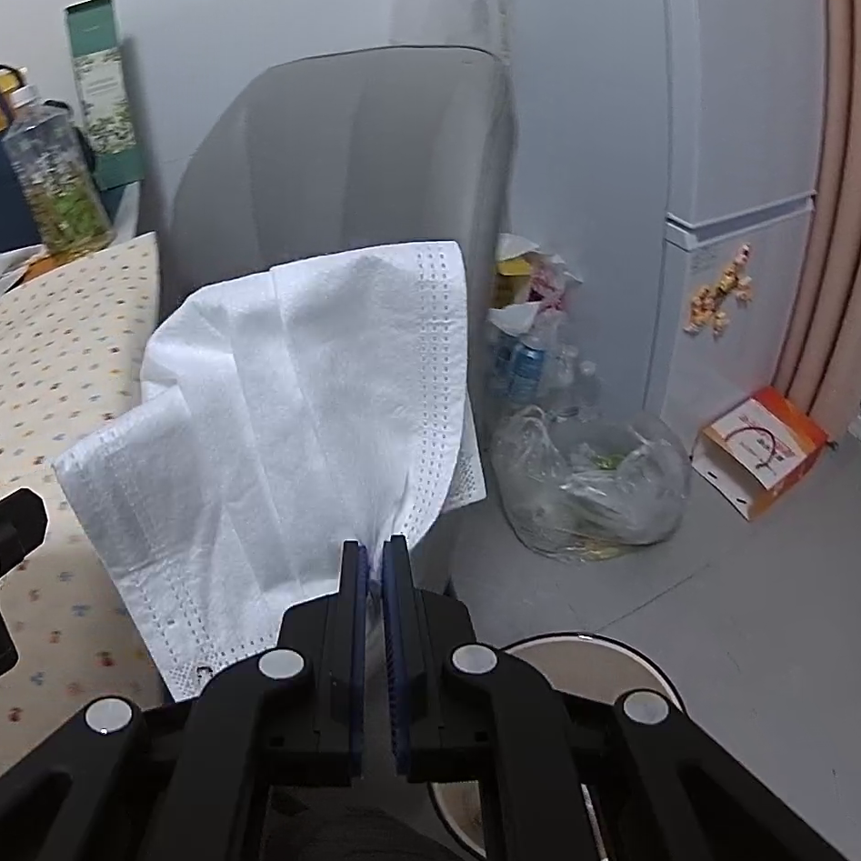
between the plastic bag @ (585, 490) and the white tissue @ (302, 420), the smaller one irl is the white tissue.
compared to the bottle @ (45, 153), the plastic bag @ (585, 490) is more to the right in this shot.
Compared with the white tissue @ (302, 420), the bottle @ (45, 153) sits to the left in the photo.
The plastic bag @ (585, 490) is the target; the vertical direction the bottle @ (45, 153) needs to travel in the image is down.
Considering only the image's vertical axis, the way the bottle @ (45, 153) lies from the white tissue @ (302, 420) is up.
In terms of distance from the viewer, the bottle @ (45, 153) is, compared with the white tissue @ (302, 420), farther.
